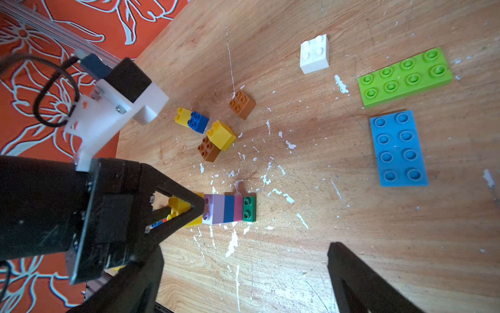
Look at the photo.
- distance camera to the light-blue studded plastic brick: 6 inches
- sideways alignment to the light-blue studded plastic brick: Right by 6 inches
